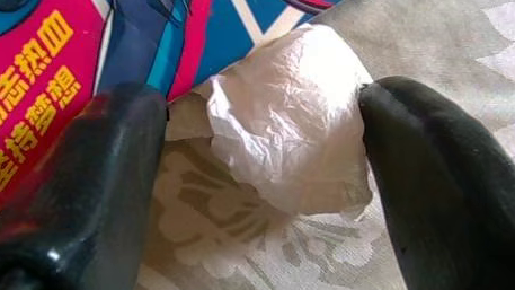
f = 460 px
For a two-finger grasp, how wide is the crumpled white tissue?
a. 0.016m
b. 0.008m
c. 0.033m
c. 0.033m
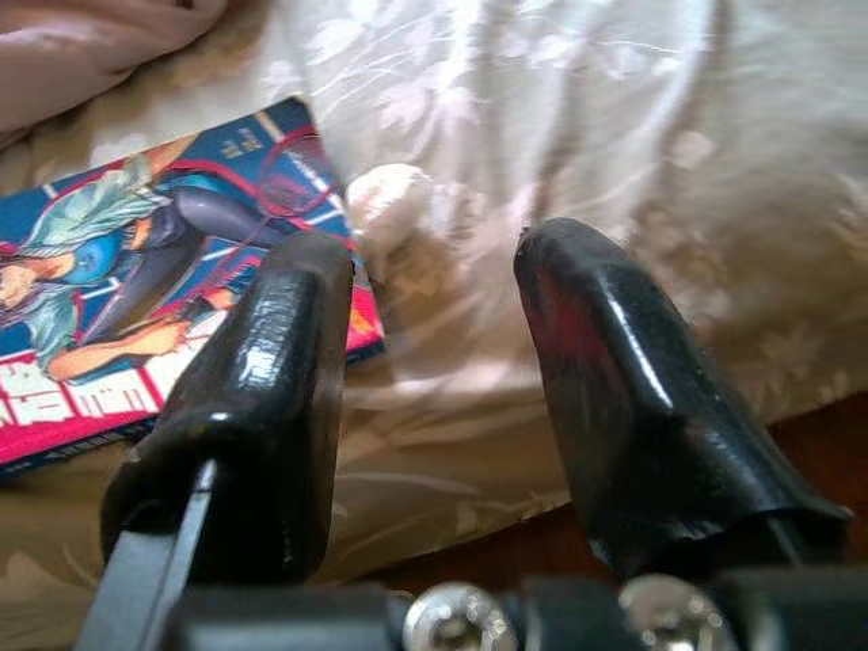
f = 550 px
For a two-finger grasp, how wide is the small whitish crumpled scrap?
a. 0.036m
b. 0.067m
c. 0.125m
a. 0.036m
